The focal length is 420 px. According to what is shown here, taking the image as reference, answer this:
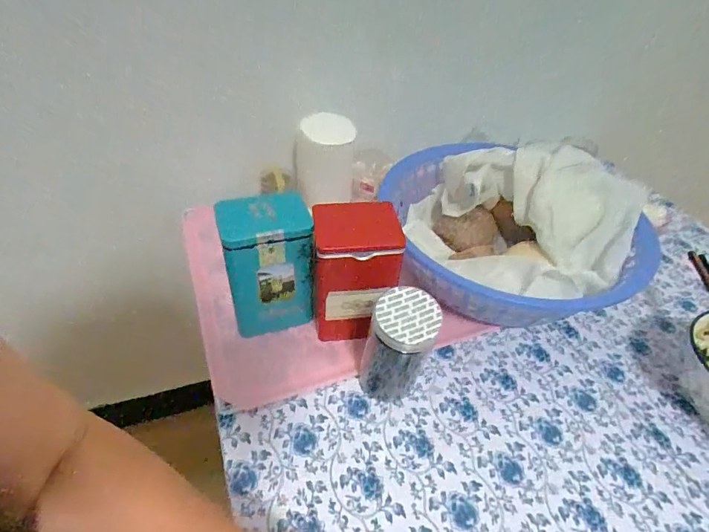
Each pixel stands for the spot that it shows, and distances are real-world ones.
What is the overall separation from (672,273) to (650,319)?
11.6 cm

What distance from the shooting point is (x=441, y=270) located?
41.1 centimetres

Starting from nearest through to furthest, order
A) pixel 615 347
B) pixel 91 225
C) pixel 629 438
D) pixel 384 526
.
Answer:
pixel 384 526
pixel 629 438
pixel 615 347
pixel 91 225

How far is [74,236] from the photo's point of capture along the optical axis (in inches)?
23.65

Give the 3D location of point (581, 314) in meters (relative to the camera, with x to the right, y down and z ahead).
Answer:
(0.283, 0.061, 0.519)

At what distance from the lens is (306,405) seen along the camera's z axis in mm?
413

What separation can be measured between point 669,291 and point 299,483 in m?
0.55

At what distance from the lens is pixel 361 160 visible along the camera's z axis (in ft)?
2.16

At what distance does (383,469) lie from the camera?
1.228 ft

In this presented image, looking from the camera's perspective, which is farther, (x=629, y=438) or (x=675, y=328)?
(x=675, y=328)

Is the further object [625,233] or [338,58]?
[625,233]

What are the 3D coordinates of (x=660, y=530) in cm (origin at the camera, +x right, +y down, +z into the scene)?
(25.9, 22.5, 35.3)

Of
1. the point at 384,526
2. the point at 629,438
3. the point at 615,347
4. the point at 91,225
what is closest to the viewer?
the point at 384,526

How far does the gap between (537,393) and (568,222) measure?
0.710 feet

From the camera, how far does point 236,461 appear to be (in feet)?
1.21

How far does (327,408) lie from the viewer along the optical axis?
412mm

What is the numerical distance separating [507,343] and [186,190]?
19.12 inches

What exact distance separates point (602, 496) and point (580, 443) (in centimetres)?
4.8

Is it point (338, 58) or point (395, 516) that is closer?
point (395, 516)

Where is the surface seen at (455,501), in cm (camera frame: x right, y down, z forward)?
(8.7, 20.2, 35.8)

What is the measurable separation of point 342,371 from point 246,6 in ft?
1.16

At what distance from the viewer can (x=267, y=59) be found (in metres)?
0.42

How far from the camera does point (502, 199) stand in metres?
0.56
